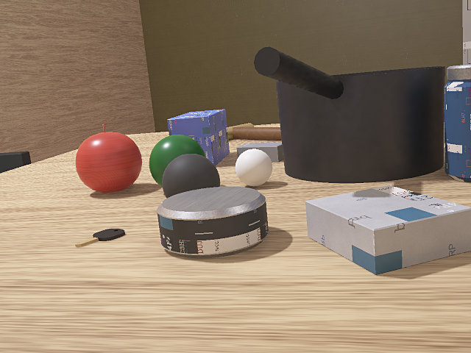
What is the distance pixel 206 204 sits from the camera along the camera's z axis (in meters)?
0.373

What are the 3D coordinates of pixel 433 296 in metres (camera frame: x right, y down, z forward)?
(0.107, 0.065, 0.270)

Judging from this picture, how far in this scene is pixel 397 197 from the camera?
362mm

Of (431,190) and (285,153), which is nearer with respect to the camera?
(431,190)

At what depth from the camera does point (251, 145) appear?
2.457 feet

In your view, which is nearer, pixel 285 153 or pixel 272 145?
pixel 285 153

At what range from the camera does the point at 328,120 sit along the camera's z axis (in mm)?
541

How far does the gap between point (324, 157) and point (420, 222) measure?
252 mm

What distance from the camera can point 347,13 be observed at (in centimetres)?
322.4

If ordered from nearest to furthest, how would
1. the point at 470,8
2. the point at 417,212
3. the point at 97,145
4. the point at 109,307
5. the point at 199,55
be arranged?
the point at 109,307 → the point at 417,212 → the point at 97,145 → the point at 470,8 → the point at 199,55

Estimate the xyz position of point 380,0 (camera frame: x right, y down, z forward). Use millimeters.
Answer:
(907, -1100, 3120)

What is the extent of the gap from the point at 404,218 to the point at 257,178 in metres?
0.261

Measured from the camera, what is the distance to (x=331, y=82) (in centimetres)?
48.8

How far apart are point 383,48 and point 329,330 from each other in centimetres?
319.0

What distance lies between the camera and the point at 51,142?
310.5cm

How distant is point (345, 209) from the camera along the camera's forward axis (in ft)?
1.126

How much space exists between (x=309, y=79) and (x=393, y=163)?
162mm

